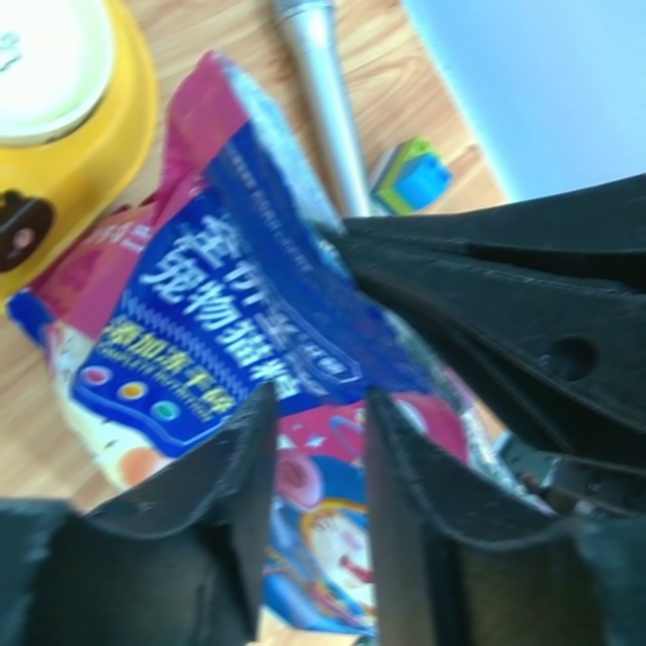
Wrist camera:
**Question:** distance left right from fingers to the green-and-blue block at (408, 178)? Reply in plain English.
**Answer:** Roughly 69 millimetres to the right for the green-and-blue block at (408, 178).

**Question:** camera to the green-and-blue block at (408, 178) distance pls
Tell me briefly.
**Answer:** About 478 millimetres.

